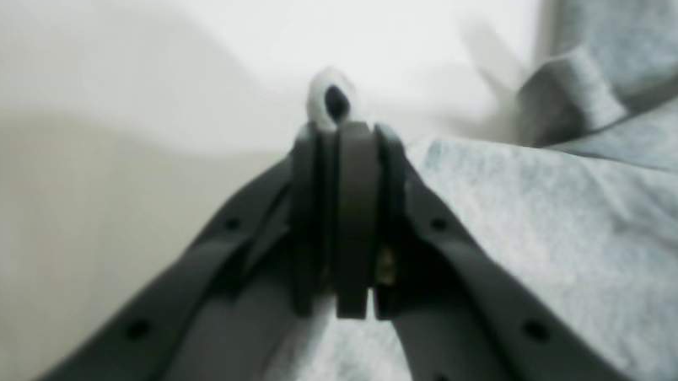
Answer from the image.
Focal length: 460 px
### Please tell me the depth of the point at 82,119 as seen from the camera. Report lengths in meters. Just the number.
0.163

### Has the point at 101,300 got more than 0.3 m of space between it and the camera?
No.

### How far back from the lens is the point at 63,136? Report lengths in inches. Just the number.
6.4

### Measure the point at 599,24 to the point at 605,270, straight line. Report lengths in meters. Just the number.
0.108

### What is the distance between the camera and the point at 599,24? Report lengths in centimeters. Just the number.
20.1

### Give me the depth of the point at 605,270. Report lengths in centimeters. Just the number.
18.7

